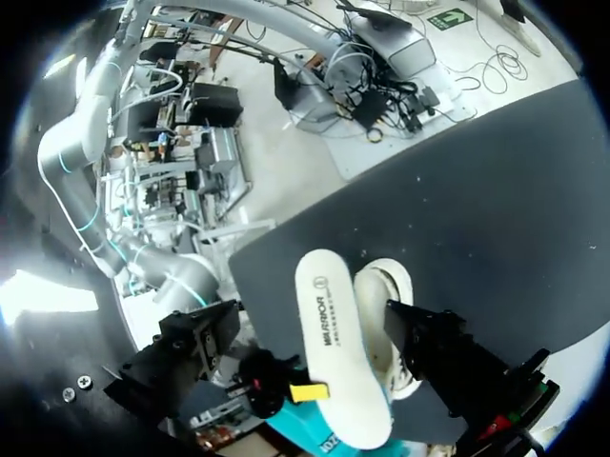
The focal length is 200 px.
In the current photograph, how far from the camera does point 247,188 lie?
1.82 meters

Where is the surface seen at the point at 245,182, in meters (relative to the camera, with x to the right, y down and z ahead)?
(-0.613, -0.489, 1.784)

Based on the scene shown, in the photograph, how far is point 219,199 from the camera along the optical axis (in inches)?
87.82

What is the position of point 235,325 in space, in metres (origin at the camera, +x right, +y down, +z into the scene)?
(-0.040, 0.049, 0.096)

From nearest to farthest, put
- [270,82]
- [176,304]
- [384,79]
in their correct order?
[176,304] → [384,79] → [270,82]

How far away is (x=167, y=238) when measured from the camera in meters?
3.31

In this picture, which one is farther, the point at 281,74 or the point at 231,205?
the point at 231,205

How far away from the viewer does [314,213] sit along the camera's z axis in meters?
0.37

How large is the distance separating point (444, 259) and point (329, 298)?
0.17m

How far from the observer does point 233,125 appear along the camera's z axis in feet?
6.10

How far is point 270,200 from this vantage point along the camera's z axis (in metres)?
1.66

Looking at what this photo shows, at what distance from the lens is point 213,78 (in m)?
2.17

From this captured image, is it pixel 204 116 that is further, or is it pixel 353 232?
pixel 204 116

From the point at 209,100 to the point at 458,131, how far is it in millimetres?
2110

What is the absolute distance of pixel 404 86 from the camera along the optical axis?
67.3 centimetres

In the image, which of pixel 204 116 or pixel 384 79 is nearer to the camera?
pixel 384 79

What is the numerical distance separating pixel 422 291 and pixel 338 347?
0.16m

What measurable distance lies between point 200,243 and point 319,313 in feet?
4.09

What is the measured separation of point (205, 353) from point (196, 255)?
347 millimetres

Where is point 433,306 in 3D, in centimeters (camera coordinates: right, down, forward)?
(17.7, 10.4, 23.9)

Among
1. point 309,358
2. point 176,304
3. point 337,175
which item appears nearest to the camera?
point 309,358

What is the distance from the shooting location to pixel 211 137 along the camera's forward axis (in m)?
1.68

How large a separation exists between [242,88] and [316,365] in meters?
2.43
